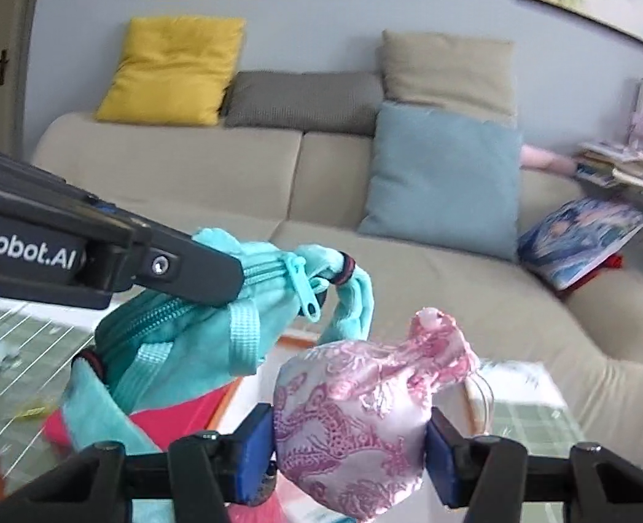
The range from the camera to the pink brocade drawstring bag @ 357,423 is 11.4 cm.
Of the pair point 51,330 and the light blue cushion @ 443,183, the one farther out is the light blue cushion @ 443,183.
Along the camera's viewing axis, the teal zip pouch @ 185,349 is 15.7 cm out.
